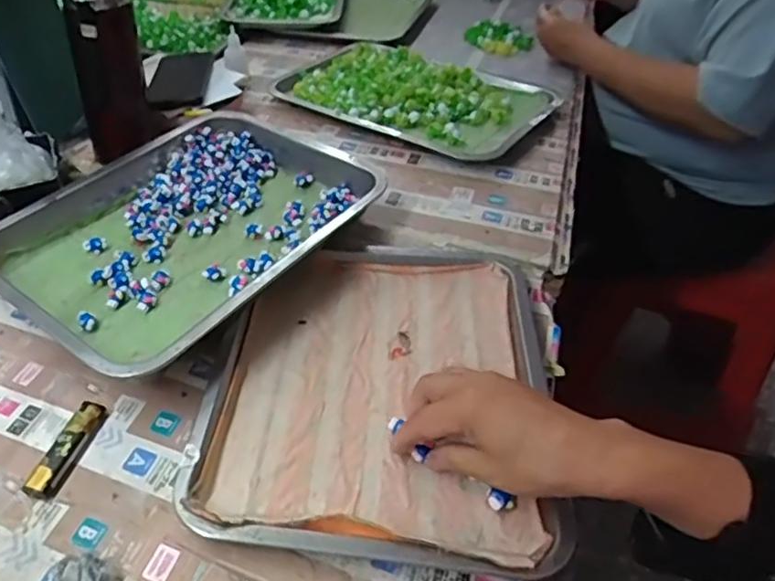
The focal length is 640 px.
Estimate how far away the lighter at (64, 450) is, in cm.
47.3
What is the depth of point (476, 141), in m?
0.825
